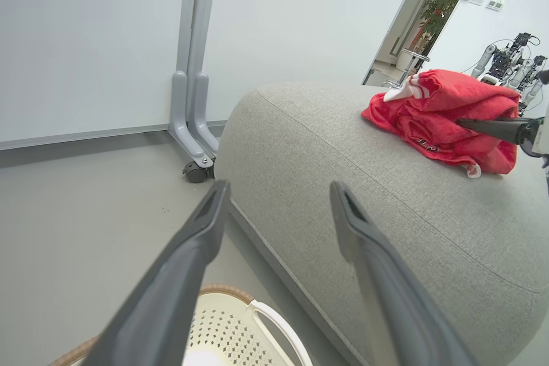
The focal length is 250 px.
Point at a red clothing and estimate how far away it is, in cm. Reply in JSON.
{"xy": [445, 116], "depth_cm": 33.7}
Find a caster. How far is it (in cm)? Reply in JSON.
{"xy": [196, 170], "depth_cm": 67.5}
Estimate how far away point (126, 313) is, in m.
0.057
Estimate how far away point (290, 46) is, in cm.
86.2
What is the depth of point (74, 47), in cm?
48.6
